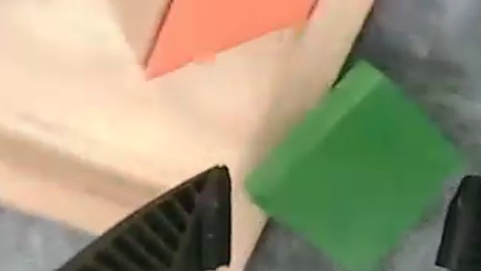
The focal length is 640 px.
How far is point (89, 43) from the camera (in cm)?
13.8
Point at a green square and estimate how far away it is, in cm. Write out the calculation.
Location: (358, 167)
Edges: (302, 235), (416, 102)
Size in pixels = √((416 − 302)² + (235 − 102)²) = 175 px
True size ≈ 3.7 cm
Depth = focal length × true size ÷ size in pixels = 640 × 3.7 ÷ 175 = 13.5 cm
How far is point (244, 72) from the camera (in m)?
0.138
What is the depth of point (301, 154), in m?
0.130
